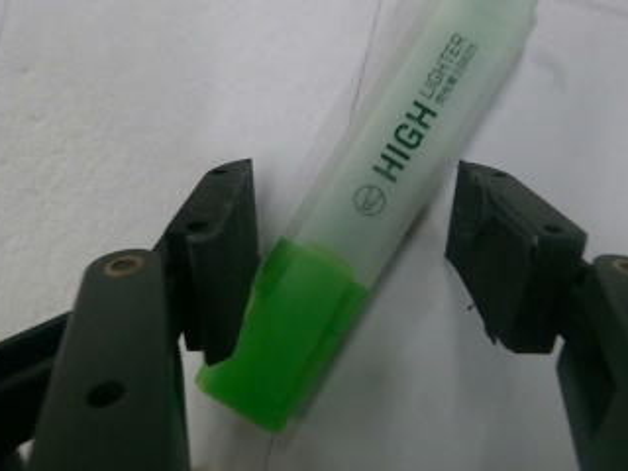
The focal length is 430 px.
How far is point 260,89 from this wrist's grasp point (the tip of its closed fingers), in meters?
0.039

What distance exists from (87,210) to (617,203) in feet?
0.449

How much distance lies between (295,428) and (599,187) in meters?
0.100

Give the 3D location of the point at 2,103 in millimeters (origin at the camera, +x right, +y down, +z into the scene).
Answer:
(-80, -34, 111)

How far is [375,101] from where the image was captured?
0.098 metres

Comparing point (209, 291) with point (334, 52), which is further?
point (334, 52)

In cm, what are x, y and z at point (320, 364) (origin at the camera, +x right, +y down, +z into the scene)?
(0.2, 3.0, 9.8)

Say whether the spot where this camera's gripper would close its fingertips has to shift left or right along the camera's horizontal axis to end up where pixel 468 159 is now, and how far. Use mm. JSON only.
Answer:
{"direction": "right", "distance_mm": 32}

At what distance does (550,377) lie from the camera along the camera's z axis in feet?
0.348

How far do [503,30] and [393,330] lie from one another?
0.248 ft

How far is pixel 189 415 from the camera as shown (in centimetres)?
10.8

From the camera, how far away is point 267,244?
0.360ft

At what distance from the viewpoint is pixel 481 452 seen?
0.349ft

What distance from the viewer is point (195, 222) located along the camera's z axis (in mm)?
73

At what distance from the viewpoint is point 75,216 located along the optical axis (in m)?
0.110

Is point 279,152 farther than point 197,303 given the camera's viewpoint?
Yes

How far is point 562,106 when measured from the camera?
0.356 ft

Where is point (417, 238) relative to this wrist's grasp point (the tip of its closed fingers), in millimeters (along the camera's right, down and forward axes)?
(19, 5, 1)

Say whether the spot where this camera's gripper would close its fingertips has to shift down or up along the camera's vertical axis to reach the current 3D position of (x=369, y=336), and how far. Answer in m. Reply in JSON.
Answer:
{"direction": "down", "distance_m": 0.030}

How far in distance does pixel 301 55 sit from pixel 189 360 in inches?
3.22

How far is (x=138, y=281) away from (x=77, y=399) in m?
0.021

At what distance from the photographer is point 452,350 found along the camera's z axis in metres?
0.107

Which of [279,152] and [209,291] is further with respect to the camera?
[279,152]

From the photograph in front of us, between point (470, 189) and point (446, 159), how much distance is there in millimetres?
15

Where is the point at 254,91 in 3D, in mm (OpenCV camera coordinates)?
(-15, -37, 110)
